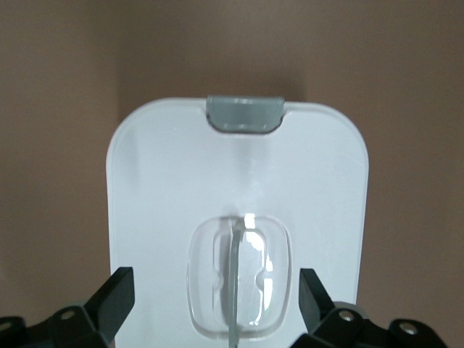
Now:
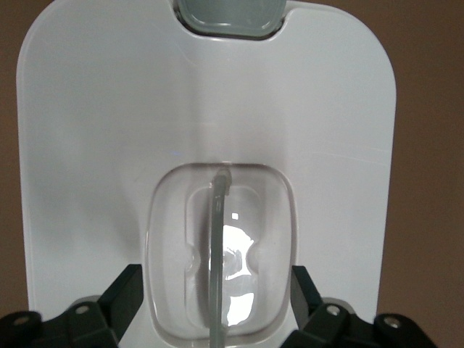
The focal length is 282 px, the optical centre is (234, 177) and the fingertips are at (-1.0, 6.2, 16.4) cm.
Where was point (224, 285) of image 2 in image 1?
[238, 297]
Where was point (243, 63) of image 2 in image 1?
[254, 150]
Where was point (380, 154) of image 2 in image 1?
[355, 209]
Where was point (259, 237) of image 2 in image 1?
[264, 266]
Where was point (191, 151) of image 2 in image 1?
[218, 209]
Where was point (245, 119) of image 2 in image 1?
[255, 187]
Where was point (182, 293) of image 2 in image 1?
[211, 302]
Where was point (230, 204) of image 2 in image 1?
[244, 244]
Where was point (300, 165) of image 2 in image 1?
[294, 217]
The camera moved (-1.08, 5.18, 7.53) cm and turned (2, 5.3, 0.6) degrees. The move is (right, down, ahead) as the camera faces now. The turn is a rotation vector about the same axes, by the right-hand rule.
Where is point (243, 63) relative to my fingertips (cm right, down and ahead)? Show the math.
Match in image 1: (254, 150)
Lens distortion: small
Without the rotation = (254, 150) rotated by (-2, -5.3, -0.6) degrees = (228, 160)
Shift in y = 160 − 63 = 97 px
Pixels from centre = 160 − 177 = -17 px
Depth = (focal length × move down − pixels from centre × move ahead) / shift = (282 × 5.18 − (-17) × 7.53) / 97 = (1460.76 − (-128.01)) / 97 = 1588.77 / 97 = 16.4 cm
Right of the camera = (x − centre x) × depth / focal length = (243 − 234) × 16.4 / 282 = 0.5 cm
Down from the camera = (y − centre y) × depth / focal length = (63 − 177) × 16.4 / 282 = -6.6 cm
From the fingertips = (right, down, depth) − fingertips = (0.5, -6.6, 16.4) − (-1.0, 6.2, 16.4) = (1.5, -12.8, 0.0) cm
If I closed now, would that point be between the fingertips? no
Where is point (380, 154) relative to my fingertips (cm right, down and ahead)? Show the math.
Match in image 1: (355, 209)
Lens distortion: small
Without the rotation = (355, 209) rotated by (-2, -5.3, -0.6) degrees = (326, 217)
Shift in y = 217 − 154 = 63 px
Pixels from centre = 217 − 177 = 40 px
Depth = (focal length × move down − pixels from centre × move ahead) / shift = (282 × 5.18 − 40 × 7.53) / 63 = (1460.76 − 301.2) / 63 = 1159.56 / 63 = 18.4 cm
Right of the camera ≈ 9.7 cm
Down from the camera ≈ -1.5 cm
From the fingertips = (right, down, depth) − fingertips = (9.7, -1.5, 18.4) − (-1.0, 6.2, 16.4) = (10.7, -7.7, 2.0) cm
If I closed now, would that point be between the fingertips? no
